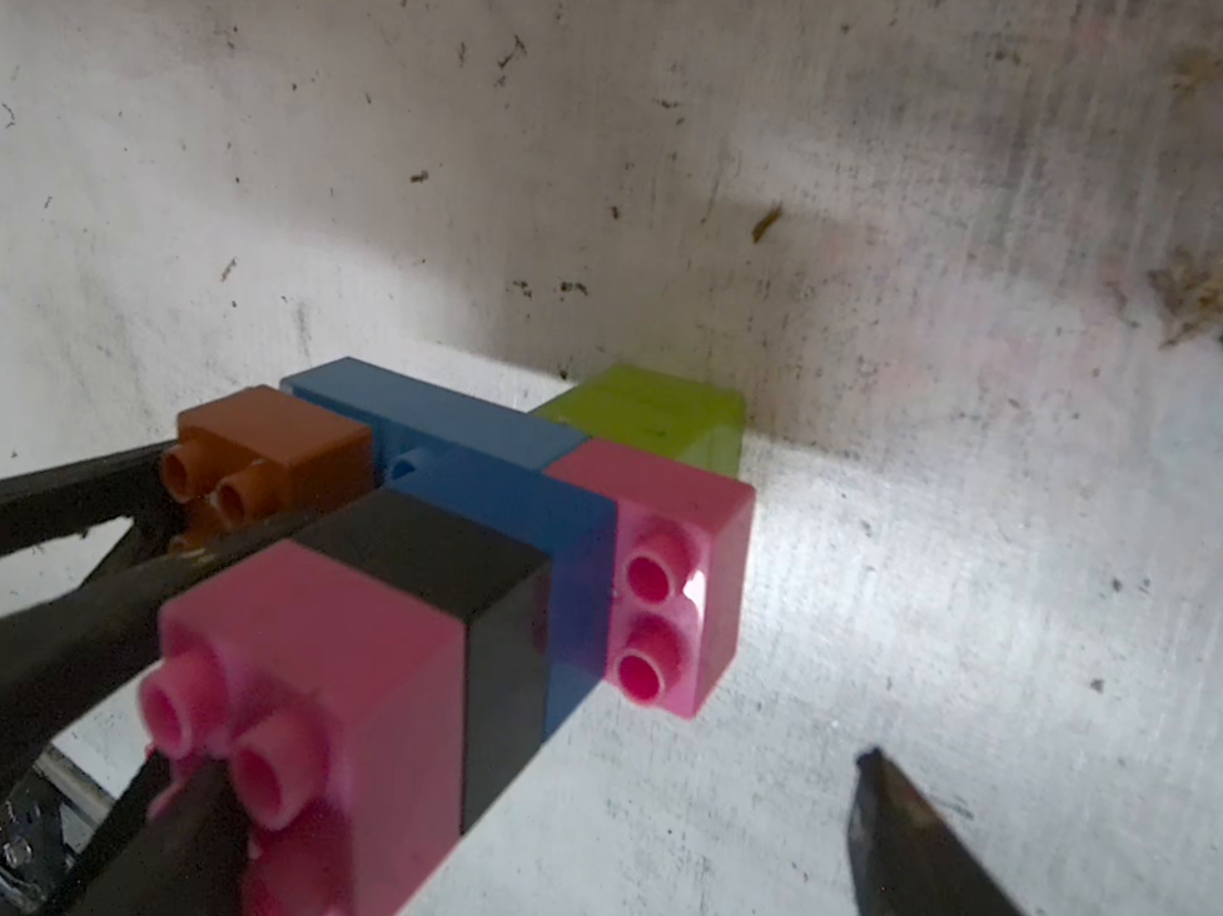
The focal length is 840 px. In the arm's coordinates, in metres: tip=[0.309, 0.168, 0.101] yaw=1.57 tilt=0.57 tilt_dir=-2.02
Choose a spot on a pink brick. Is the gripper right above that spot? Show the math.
Pink brick: at (331, 721)
Spot straight below the gripper: (698, 623)
Offset right in the picture: about -0.021 m
Offset up in the picture: about 0.012 m (as if seen from straight overhead; perspective puts the point's pixel below the landing spot)
Picture right, in the arm's axes = (cos(yaw), sin(yaw)) = (cos(1.57), sin(1.57)) = (0.001, 1.000)
Picture up, in the arm's axes = (-sin(yaw), cos(yaw)) = (-1.000, 0.001)
Move = offset right * picture right + offset up * picture up = -0.021 * (0.001, 1.000) + 0.012 * (-1.000, 0.001) = (-0.012, -0.021) m
Goal = tip + move = (0.309, 0.168) + (-0.012, -0.021) = (0.297, 0.147) m
Distance to move = sqrt((-0.012)^2 + (-0.021)^2) = 0.024 m
Lined up (within 0.02 m)? 0.024 >= 0.02, so no
